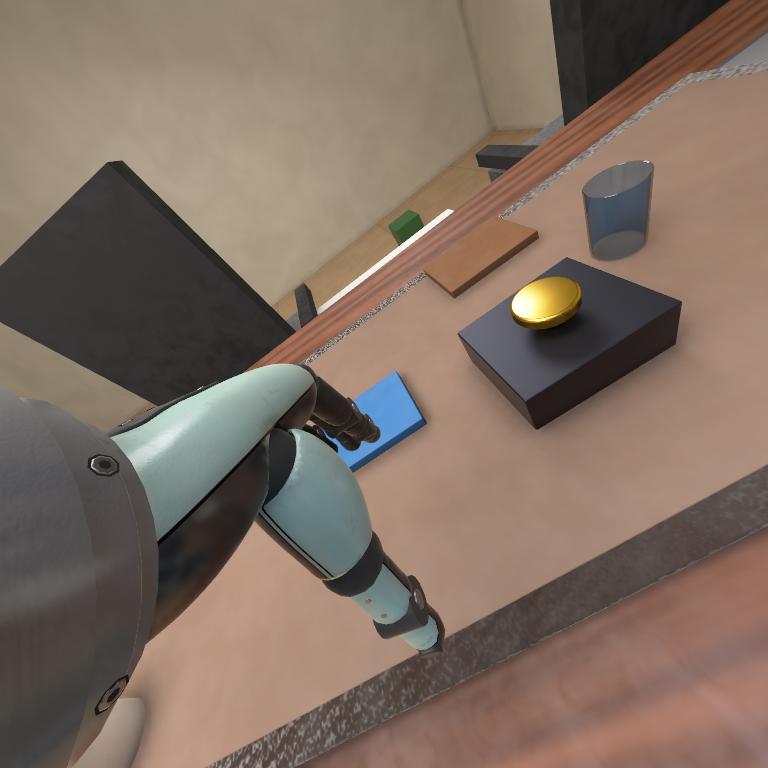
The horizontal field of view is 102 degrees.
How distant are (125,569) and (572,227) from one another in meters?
0.660

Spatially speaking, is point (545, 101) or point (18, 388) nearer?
point (545, 101)

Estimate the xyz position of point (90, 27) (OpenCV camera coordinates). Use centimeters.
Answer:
(-202.9, -246.4, 212.0)

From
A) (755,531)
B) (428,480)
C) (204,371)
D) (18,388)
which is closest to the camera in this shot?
(755,531)

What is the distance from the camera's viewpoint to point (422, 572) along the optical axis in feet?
1.068

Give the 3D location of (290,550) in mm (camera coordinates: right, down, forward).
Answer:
(-27, 48, 89)

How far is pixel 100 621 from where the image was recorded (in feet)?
0.126

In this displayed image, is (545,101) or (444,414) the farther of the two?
(545,101)

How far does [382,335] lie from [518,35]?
10.420ft

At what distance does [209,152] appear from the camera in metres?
2.668

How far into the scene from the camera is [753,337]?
29.5cm

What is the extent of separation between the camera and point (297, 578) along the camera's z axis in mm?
400

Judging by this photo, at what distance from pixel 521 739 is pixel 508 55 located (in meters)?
3.792

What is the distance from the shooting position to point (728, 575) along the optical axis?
228 mm

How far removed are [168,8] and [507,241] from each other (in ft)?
11.044

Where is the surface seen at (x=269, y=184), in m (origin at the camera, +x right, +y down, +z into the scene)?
(-1.091, -1.900, 2.921)

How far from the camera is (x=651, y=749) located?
203 mm

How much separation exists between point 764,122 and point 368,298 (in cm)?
69.4

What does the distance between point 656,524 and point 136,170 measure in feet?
12.566

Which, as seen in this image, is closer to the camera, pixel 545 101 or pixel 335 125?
pixel 545 101

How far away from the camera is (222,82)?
2.447m

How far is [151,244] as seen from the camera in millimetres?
764

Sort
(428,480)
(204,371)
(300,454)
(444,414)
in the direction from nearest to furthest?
(300,454) → (428,480) → (444,414) → (204,371)
